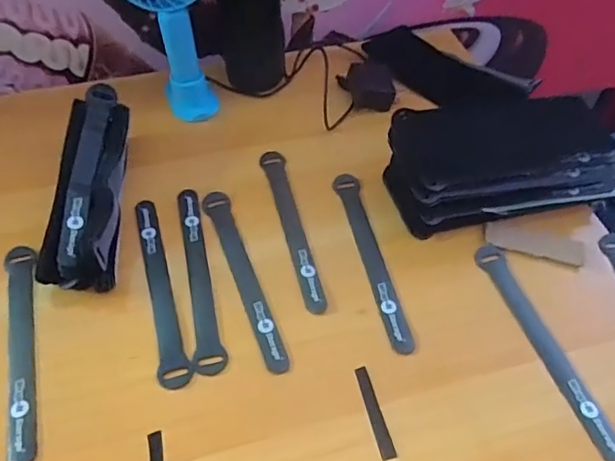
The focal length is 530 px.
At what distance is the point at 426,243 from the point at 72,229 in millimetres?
325

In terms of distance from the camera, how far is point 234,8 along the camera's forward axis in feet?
2.120

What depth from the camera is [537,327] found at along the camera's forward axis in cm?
45.1

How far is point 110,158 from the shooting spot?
533mm

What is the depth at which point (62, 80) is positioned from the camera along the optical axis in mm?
751

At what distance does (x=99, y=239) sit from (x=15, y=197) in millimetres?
161

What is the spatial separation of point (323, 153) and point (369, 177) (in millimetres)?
67

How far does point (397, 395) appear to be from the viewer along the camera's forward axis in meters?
0.419

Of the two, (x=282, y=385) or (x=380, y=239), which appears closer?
(x=282, y=385)

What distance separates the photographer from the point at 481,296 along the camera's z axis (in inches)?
18.64

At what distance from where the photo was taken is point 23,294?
475 millimetres

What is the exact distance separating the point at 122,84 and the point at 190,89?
0.524ft

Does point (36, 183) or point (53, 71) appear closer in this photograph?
point (36, 183)

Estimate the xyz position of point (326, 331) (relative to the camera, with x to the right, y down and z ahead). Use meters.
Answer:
(0.016, 0.085, 0.448)

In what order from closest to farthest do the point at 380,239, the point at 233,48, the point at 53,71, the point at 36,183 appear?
1. the point at 380,239
2. the point at 36,183
3. the point at 233,48
4. the point at 53,71

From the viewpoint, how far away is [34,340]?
0.444 metres

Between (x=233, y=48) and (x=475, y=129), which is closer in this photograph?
(x=233, y=48)

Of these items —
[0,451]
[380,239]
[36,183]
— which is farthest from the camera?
[36,183]

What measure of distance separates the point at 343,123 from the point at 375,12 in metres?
0.269

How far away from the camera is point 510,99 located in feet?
2.298

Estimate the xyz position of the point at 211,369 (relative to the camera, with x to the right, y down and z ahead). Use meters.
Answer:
(-0.077, 0.111, 0.427)

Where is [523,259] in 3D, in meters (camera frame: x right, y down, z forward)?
(0.205, 0.027, 0.505)

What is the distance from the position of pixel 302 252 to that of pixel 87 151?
0.235 m
